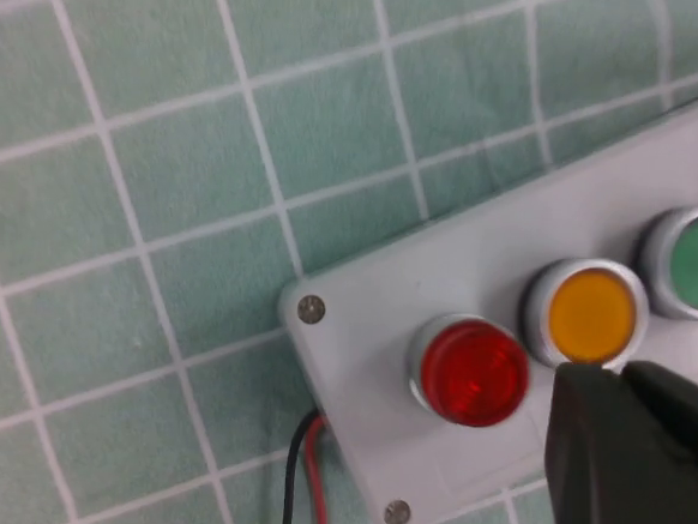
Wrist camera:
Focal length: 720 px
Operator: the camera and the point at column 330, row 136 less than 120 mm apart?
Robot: No
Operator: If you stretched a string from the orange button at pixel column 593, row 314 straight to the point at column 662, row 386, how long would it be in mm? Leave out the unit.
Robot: 76
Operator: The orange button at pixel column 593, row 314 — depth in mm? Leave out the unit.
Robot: 180
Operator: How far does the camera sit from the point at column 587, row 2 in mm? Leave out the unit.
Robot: 253
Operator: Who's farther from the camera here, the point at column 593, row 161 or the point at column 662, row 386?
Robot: point at column 593, row 161
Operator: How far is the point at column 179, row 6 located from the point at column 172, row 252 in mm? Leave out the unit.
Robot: 78
